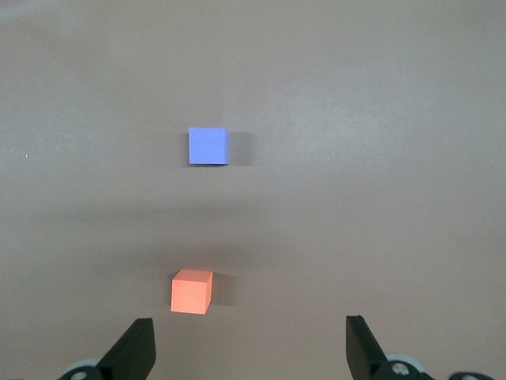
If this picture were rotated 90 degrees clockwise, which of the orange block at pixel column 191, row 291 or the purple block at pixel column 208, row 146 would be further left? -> the orange block
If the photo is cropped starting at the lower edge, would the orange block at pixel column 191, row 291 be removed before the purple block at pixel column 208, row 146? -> yes
